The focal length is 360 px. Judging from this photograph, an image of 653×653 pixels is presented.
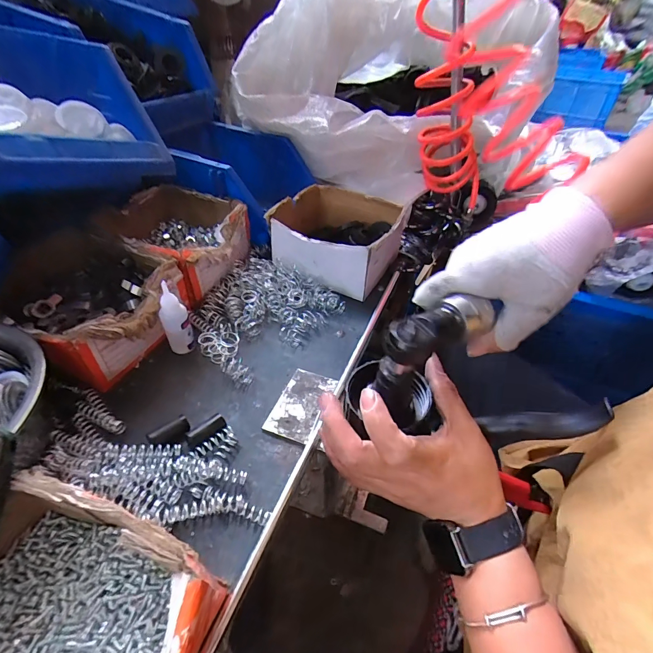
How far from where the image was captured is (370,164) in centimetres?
53.4

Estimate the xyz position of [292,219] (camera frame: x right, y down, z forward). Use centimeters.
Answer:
(-4.4, -14.0, 47.4)

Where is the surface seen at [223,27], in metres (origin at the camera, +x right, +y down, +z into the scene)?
(-0.209, -0.607, 0.734)

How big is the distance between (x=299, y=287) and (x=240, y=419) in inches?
6.92

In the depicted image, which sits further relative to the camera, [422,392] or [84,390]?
[84,390]

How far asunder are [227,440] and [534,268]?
0.262m

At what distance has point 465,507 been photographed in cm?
24.8

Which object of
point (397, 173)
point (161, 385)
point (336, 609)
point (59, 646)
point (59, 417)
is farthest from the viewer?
point (336, 609)

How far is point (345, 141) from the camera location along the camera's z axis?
0.480m

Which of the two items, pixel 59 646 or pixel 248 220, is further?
pixel 248 220

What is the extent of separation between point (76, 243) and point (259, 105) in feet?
0.916

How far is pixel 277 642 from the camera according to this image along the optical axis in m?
0.625

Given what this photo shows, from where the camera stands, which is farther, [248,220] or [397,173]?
[397,173]

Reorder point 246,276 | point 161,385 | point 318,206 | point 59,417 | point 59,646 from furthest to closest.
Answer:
1. point 318,206
2. point 246,276
3. point 161,385
4. point 59,417
5. point 59,646

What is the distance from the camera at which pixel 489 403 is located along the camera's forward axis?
0.524 meters

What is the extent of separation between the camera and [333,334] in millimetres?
406

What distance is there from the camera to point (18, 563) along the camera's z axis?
0.222m

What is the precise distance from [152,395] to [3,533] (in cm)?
13.7

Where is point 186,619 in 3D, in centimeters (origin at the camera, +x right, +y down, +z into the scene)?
(-6.5, 13.6, 16.8)

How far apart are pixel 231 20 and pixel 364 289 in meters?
0.681

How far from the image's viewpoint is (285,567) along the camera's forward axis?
75.5 cm

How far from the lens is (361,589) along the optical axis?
0.720 meters

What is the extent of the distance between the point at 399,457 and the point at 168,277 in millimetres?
276
